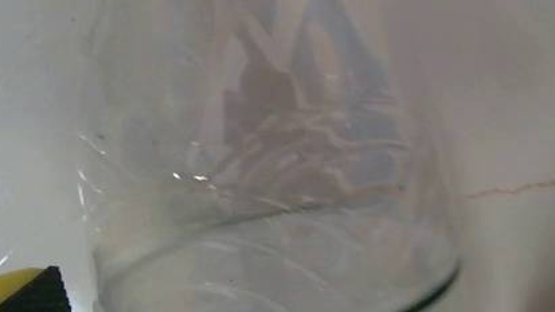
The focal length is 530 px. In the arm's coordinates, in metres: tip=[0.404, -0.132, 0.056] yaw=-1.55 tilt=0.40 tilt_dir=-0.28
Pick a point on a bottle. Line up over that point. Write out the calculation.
Bottle: at (268, 201)
Going straight down, the gripper lands at: (311, 292)
Error right in the image ≈ -0.006 m
Error up in the image ≈ 0.008 m
Image right, in the arm's axes = (cos(yaw), sin(yaw)) = (cos(-1.55), sin(-1.55)) = (0.021, -1.000)
Image up, in the arm's axes = (-sin(yaw), cos(yaw)) = (1.000, 0.021)
Move = error right × image right + error up × image up = -0.006 × (0.021, -1.000) + 0.008 × (1.000, 0.021) = (0.008, 0.006) m
New position = tip + move = (0.404, -0.132) + (0.008, 0.006) = (0.412, -0.126) m
Length of the move = √(0.008² + 0.006²) = 0.010 m
Already lined up (within 0.02 m)? 0.010 < 0.02, so yes
